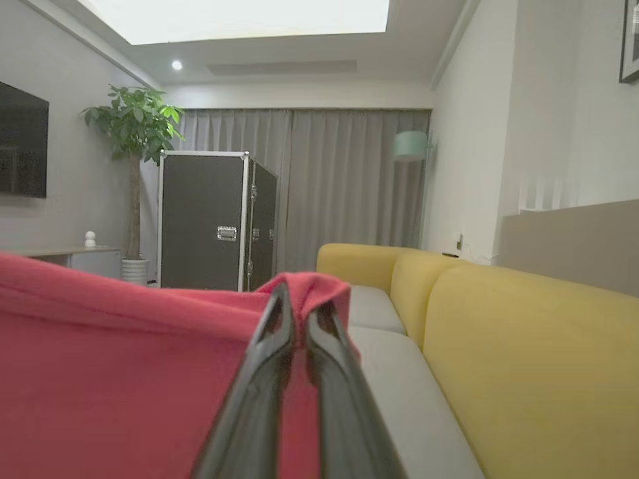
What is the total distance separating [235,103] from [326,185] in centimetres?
127.9

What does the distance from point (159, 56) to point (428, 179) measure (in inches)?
109.07

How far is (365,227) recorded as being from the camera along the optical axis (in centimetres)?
342.8

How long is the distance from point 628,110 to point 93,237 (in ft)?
10.734

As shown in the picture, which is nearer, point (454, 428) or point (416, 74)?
point (454, 428)

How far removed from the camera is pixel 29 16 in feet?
7.067

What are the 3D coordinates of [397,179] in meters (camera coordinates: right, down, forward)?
(0.772, -0.587, 3.398)

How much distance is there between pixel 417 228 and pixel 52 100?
3272mm

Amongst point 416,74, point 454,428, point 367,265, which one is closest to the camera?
point 454,428

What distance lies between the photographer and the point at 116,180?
3.047 meters

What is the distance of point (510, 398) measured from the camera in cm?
60.5

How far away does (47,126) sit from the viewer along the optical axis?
7.385ft

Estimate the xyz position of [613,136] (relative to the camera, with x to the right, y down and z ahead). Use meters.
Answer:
(1.065, -0.372, 1.258)

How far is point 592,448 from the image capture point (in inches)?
15.48

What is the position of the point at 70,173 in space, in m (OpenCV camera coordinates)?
(-2.003, -0.534, 2.536)

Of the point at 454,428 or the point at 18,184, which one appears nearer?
the point at 454,428

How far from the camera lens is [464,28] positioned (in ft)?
7.816

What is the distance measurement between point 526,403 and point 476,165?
1602 millimetres

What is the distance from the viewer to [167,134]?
3033 millimetres

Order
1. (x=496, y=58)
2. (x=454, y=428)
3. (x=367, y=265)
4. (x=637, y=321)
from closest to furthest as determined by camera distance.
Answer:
(x=637, y=321) → (x=454, y=428) → (x=496, y=58) → (x=367, y=265)

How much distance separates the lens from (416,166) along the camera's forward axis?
11.106ft

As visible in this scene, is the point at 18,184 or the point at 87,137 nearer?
the point at 18,184

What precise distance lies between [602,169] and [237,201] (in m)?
2.033
